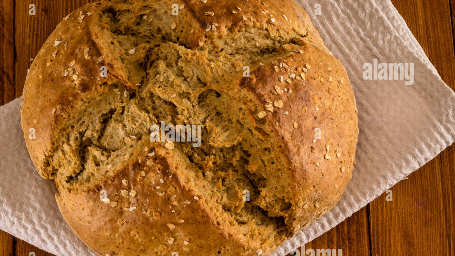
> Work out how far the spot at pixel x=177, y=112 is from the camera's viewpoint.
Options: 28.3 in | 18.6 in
18.6 in
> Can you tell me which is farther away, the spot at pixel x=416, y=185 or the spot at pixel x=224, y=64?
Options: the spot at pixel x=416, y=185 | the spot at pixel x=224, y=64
the spot at pixel x=416, y=185
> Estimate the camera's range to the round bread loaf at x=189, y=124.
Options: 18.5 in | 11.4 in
18.5 in
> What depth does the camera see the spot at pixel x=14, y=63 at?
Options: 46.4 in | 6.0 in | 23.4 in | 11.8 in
23.4 in
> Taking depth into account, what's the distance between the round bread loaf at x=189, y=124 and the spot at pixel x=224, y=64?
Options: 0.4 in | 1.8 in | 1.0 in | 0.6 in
1.8 in
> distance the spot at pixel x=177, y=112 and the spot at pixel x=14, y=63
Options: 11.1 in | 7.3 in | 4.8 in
7.3 in
